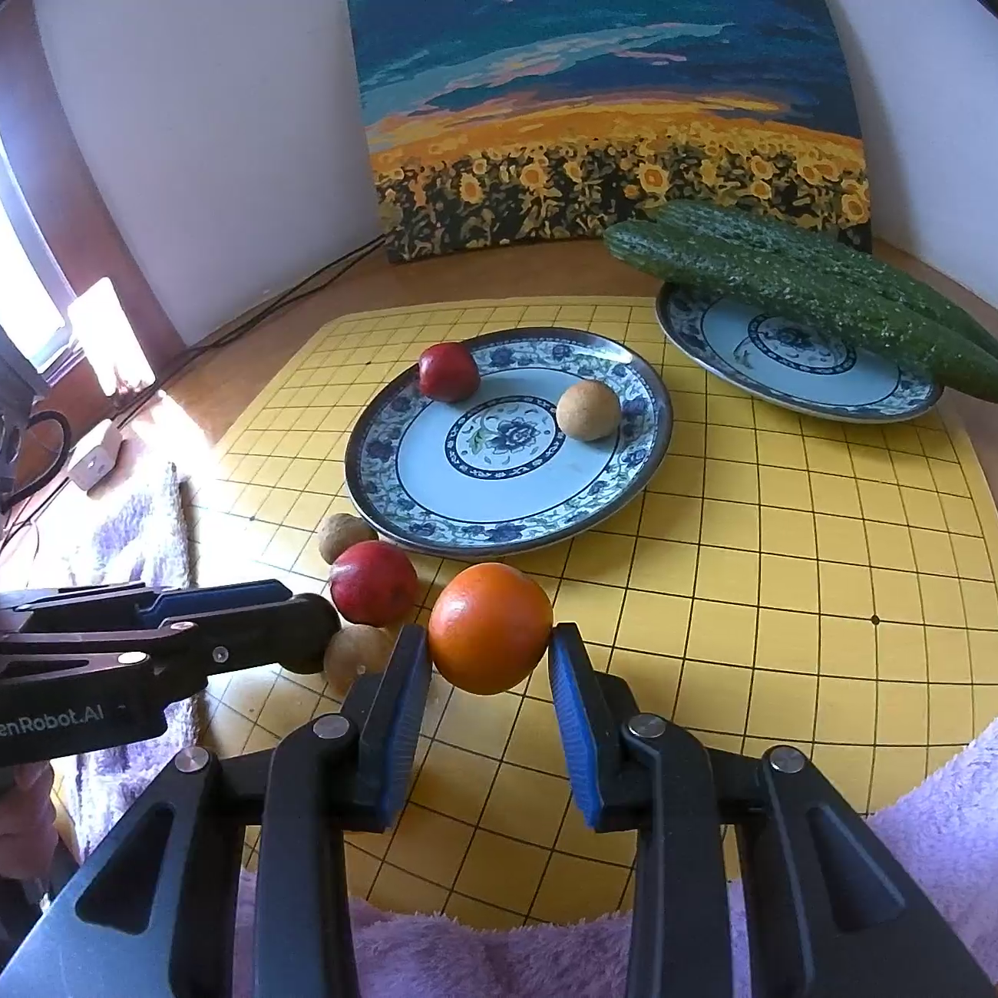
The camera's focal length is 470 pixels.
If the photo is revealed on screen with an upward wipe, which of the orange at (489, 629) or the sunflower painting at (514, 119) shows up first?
the orange
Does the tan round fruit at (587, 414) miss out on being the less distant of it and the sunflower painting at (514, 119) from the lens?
no
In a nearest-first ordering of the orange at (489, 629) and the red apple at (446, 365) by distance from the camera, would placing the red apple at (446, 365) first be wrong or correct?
wrong
